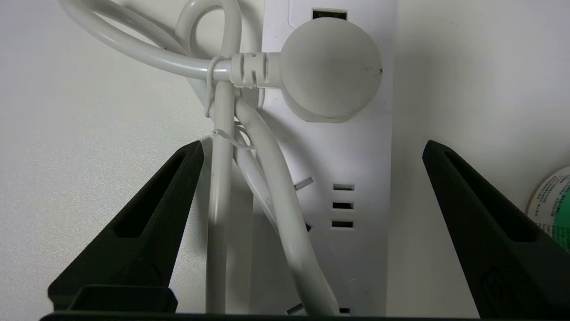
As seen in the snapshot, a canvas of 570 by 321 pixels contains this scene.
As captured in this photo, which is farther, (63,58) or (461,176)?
(63,58)

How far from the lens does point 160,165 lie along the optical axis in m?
0.132

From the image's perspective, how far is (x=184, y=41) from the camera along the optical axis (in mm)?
130

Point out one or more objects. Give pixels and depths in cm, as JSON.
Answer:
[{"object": "plug", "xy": [331, 69], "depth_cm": 8.9}]

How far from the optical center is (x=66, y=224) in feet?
0.418

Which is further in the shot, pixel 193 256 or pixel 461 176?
pixel 193 256

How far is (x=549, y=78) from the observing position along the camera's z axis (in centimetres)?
14.7

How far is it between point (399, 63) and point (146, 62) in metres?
0.115

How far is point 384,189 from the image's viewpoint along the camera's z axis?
0.338ft

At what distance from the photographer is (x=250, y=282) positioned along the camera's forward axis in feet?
0.328

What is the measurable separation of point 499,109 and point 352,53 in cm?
10.4

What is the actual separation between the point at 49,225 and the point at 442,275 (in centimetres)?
18.2

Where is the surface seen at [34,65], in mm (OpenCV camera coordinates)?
(-117, -45, 132)

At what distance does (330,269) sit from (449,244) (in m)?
0.073

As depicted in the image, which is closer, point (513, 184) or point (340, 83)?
point (340, 83)

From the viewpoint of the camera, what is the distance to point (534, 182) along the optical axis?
14.2 cm

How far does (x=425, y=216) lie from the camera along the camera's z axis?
5.46 inches

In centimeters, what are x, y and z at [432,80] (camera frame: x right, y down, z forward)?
(7.3, -4.1, 14.4)
